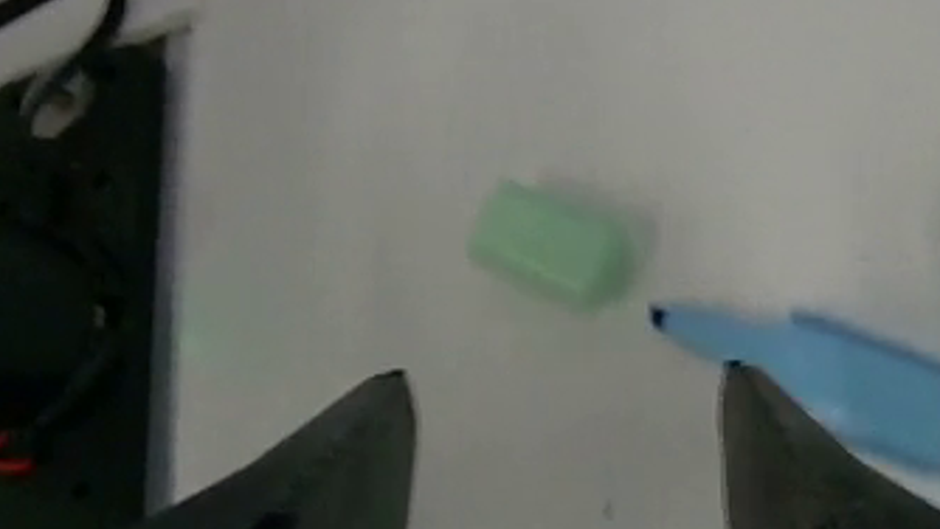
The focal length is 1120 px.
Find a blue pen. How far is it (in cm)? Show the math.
Position in the image: (902, 406)
Edges: (879, 454), (917, 354)
Apparent size = sqrt((917 - 879)**2 + (454 - 354)**2) = 107 px
Real size ~ 2.4 cm
Depth = focal length * real size / apparent size = 1120 * 2.4 / 107 = 25.1 cm
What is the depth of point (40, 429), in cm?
32.3
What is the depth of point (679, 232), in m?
0.294
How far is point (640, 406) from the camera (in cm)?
28.2
